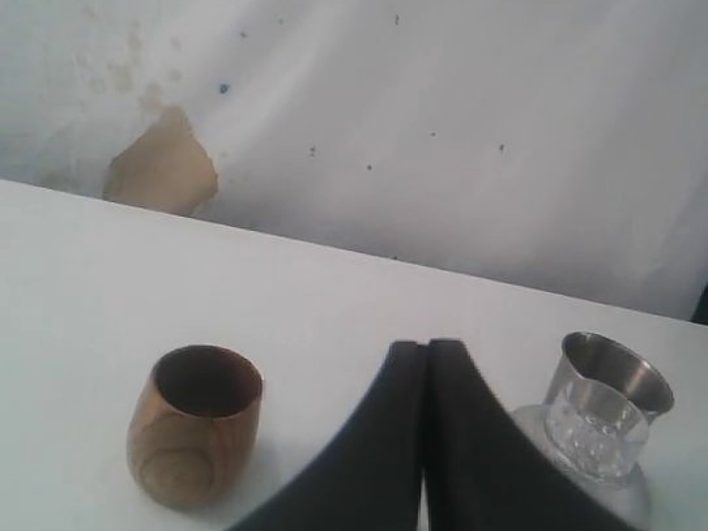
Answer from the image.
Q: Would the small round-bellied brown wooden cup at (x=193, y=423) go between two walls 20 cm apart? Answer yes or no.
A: yes
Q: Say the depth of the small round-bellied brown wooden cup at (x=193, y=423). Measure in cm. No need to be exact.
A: The camera is 36 cm from the small round-bellied brown wooden cup at (x=193, y=423).
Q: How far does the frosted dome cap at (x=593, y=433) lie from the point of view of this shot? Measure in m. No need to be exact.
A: Looks like 0.46 m.
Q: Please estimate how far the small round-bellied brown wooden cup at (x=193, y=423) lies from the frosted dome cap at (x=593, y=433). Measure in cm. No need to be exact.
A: They're about 27 cm apart.
